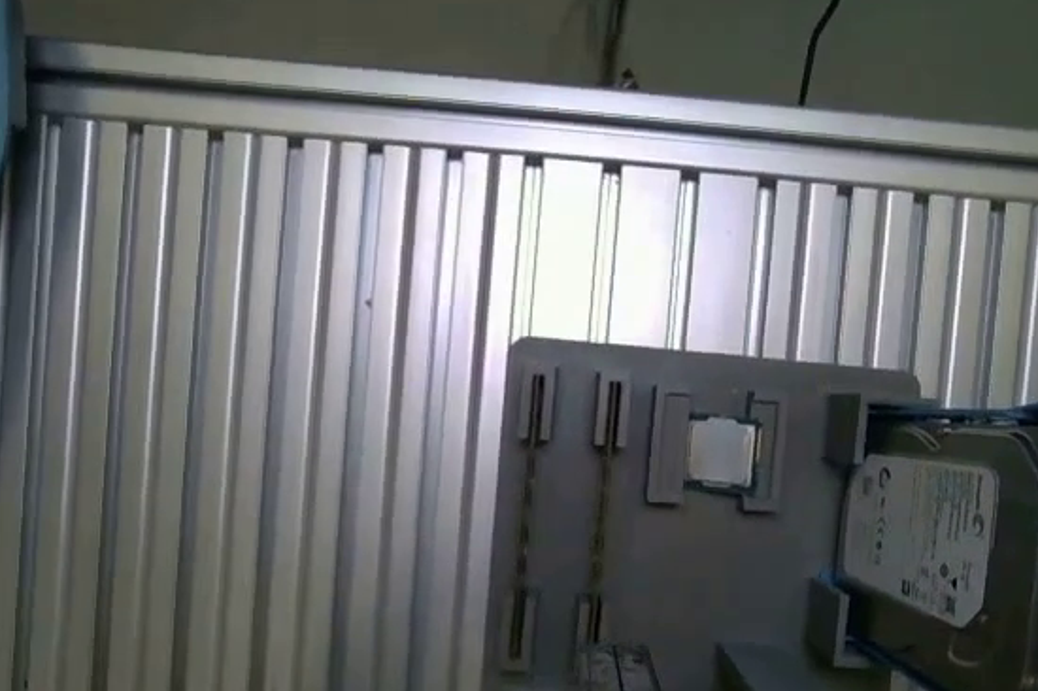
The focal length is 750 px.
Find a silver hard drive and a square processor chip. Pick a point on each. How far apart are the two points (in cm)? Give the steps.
Silver hard drive: pixel (946, 561), depth ≈ 27.6 cm
Square processor chip: pixel (719, 452), depth ≈ 36.1 cm
Gap in the image plane ≈ 7.7 cm
Depth gap = 36.1 − 27.6 = 8.5 cm
Straight-line distance = √(gap in the image plane² + depth gap²) = √(7.7² + 8.5²) = 11.5 cm
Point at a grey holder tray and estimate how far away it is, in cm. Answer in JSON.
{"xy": [710, 599], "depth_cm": 37.2}
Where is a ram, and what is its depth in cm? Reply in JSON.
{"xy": [601, 522], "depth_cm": 36.7}
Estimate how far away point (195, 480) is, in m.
0.377
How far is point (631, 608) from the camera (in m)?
0.371
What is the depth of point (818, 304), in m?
0.375
